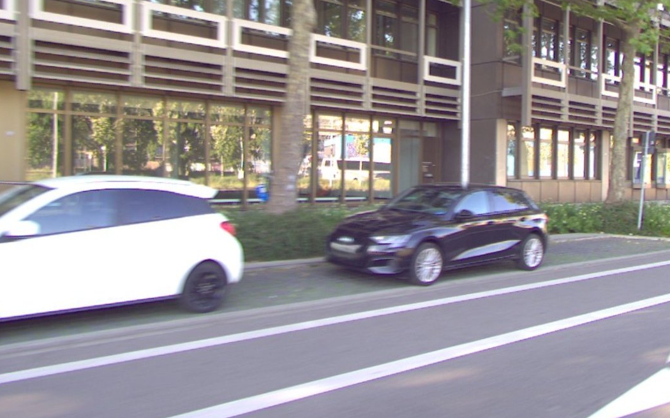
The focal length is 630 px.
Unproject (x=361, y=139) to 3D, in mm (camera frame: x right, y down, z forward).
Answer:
(1175, -2917, 27613)

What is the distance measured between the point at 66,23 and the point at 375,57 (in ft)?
33.0

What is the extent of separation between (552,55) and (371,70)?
9.27 metres

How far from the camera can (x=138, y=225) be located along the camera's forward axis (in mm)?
6785

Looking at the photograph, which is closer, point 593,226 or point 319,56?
point 593,226

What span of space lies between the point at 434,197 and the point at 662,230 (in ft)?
28.7

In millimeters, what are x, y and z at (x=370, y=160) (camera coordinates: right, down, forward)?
(1242, -1633, 21799)

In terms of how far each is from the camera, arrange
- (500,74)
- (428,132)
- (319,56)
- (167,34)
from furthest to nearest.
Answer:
(428,132) > (500,74) > (319,56) > (167,34)

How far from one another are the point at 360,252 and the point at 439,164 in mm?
15463

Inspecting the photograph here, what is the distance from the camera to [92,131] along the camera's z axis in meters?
28.6

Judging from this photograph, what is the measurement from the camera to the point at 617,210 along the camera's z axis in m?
17.5

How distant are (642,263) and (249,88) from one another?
11.6m

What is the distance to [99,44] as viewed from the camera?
14.8 m

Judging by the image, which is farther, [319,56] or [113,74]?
[319,56]

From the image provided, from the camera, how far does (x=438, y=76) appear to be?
22047 millimetres

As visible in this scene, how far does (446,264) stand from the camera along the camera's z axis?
9519mm

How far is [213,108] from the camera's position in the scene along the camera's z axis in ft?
61.4

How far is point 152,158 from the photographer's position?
3043cm

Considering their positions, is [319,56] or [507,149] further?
[507,149]

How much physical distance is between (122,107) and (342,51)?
7123mm

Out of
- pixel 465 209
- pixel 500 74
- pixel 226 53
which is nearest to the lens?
pixel 465 209

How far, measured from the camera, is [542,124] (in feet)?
77.8

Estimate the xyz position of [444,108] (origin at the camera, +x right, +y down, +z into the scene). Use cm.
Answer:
(418, -368, 2378)
